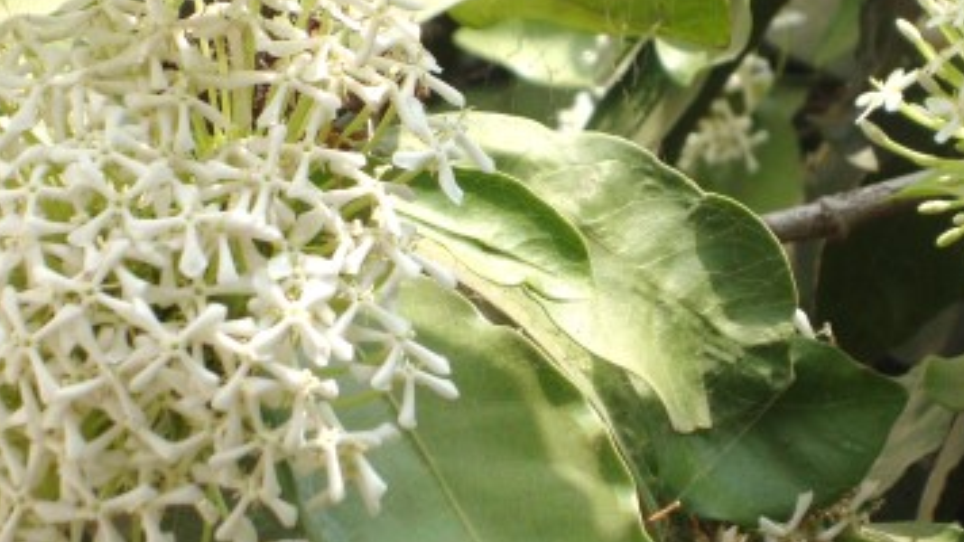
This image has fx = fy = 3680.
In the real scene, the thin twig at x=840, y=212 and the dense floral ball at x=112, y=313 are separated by 0.272 m, point to point.
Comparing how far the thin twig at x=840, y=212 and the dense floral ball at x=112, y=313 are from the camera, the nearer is the dense floral ball.
